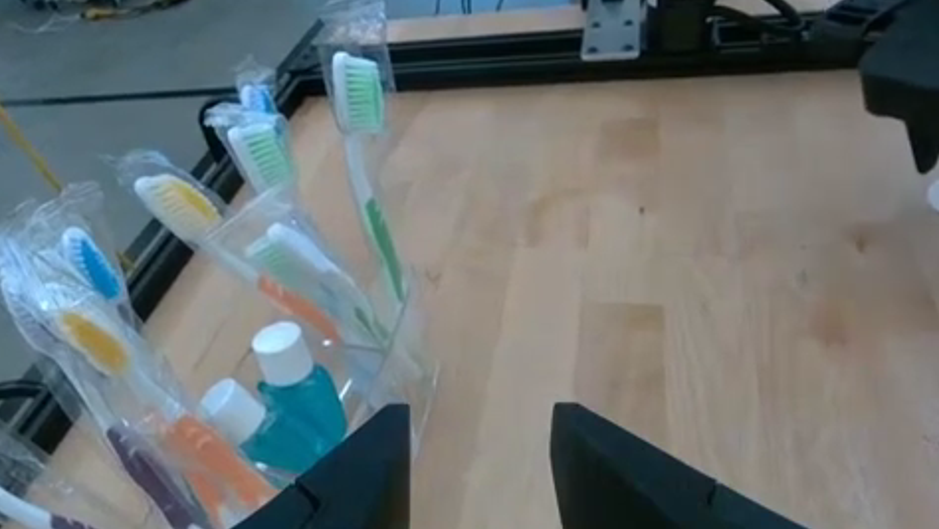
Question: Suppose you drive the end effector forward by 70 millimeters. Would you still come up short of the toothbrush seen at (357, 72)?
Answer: yes

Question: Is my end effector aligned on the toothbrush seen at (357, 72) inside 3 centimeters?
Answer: no

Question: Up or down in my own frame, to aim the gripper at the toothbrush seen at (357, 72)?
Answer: up

